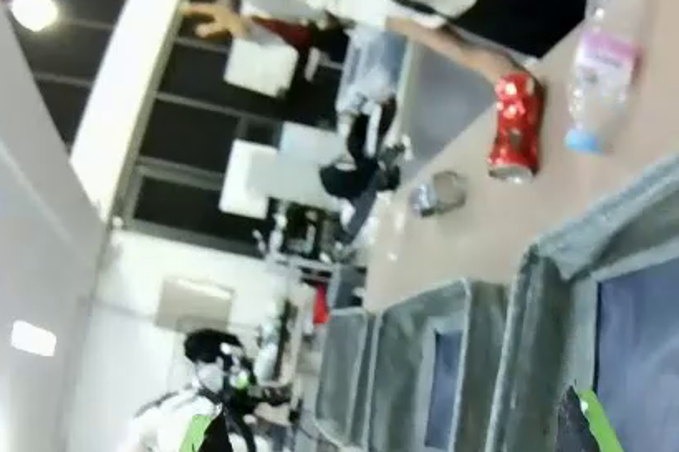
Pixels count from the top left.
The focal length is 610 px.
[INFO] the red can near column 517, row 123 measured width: 5.0 centimetres
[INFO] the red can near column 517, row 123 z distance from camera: 66.7 centimetres
